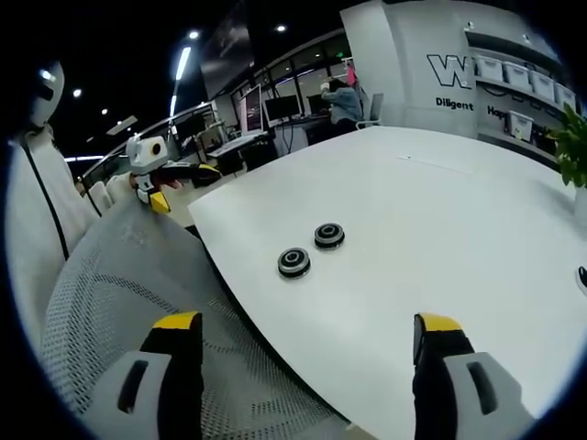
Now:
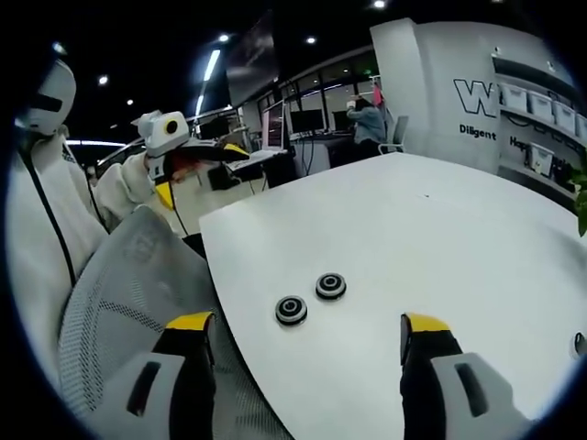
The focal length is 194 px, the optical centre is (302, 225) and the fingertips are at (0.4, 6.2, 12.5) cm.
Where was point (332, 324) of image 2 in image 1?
[335, 274]
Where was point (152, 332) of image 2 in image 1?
[152, 303]
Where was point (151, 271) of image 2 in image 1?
[147, 249]
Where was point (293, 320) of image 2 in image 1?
[296, 271]
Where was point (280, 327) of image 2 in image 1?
[284, 280]
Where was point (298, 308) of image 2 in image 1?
[300, 258]
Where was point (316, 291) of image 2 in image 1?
[315, 241]
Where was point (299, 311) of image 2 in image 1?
[302, 261]
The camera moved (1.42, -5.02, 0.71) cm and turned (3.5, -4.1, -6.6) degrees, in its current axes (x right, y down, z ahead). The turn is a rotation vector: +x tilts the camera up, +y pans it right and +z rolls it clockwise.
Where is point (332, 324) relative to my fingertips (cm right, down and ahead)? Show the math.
In image 1: (335, 274)
Lens distortion: too large to triangulate
Depth by eye ≈ 22.3 cm
Right of the camera ≈ 3.9 cm
Down from the camera ≈ 12.8 cm
Offset = (right, down, depth) − fingertips = (3.9, 12.8, 22.3) − (0.4, 6.2, 12.5) = (3.5, 6.6, 9.8) cm
Would the fingertips close on that exact spot? no
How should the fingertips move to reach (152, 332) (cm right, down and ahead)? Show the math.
In image 1: (152, 303)
Lens distortion: too large to triangulate
Depth by eye ≈ 14.1 cm
Right of the camera ≈ -16.4 cm
Down from the camera ≈ 11.8 cm
Offset = (right, down, depth) − fingertips = (-16.4, 11.8, 14.1) − (0.4, 6.2, 12.5) = (-16.8, 5.6, 1.6) cm
Would the fingertips close on that exact spot? no
